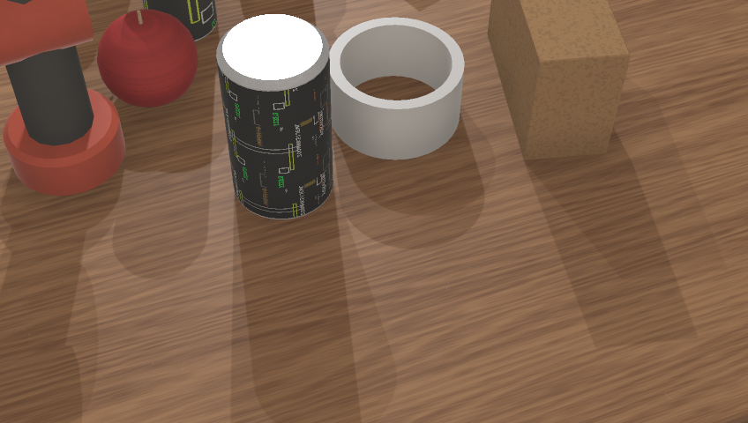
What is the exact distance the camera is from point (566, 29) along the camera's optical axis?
2.275ft

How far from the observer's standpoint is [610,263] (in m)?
0.685

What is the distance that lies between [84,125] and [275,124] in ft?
0.477

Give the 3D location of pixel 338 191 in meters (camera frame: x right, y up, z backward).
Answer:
(-0.024, 0.013, -0.723)

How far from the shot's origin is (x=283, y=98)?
0.620 meters

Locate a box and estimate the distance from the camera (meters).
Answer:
[559, 73], 0.683 meters

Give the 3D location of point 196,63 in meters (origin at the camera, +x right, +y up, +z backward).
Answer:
(-0.124, 0.103, -0.757)

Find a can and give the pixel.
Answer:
(277, 115)

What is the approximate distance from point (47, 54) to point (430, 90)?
27.4 centimetres

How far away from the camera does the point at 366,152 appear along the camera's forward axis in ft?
2.436

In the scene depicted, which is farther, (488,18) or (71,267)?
(488,18)

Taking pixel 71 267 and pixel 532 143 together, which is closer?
pixel 71 267

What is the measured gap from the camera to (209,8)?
80.5 cm

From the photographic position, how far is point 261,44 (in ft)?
2.078

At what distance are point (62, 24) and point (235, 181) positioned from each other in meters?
0.146

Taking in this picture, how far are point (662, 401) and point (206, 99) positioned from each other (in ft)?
1.234

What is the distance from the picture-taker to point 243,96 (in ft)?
2.045

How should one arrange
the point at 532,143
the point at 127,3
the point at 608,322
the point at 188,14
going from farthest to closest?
the point at 127,3 > the point at 188,14 > the point at 532,143 > the point at 608,322

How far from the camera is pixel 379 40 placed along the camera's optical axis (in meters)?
0.769
